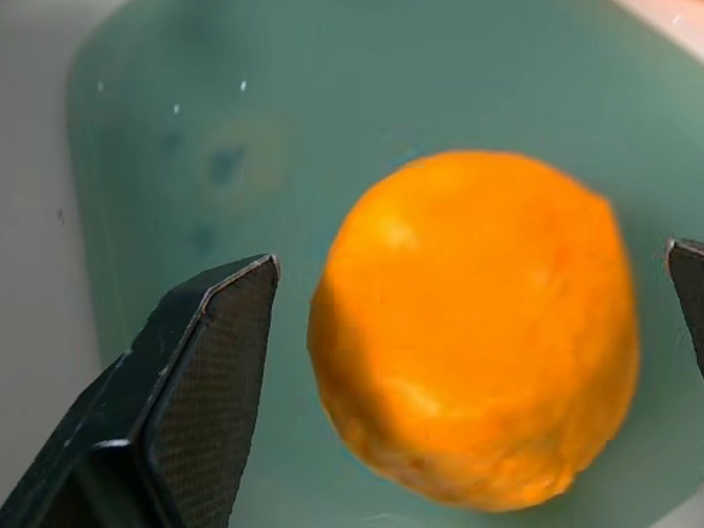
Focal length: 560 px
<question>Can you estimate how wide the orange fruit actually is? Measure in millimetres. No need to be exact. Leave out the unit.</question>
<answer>55</answer>
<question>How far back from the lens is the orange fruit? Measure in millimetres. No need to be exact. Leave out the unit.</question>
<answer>82</answer>
